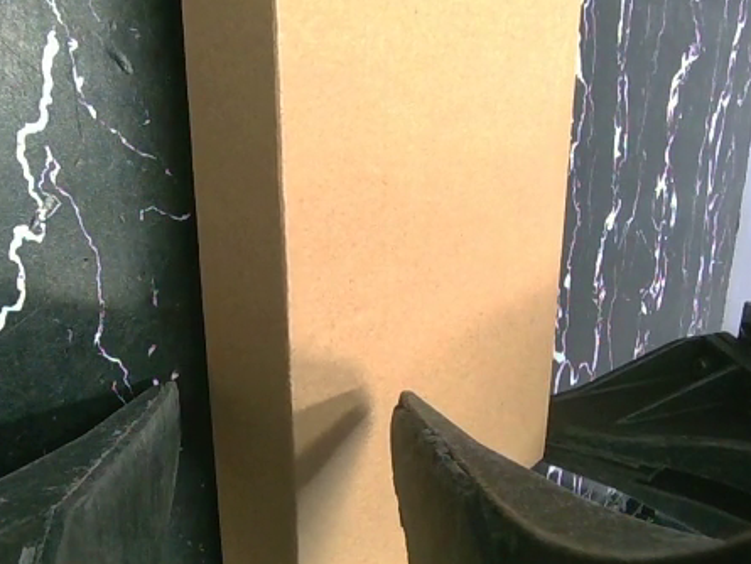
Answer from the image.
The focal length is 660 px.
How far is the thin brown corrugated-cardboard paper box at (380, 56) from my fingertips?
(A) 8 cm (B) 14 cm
(A) 8 cm
